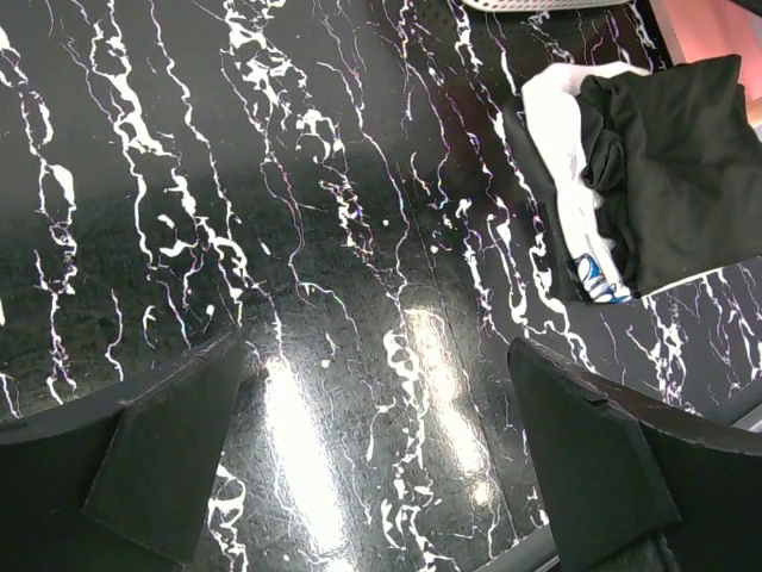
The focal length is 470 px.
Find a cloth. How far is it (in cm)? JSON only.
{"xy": [673, 149], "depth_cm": 43.9}
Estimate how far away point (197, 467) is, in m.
0.118
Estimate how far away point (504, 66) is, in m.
0.472
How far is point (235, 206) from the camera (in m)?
0.337
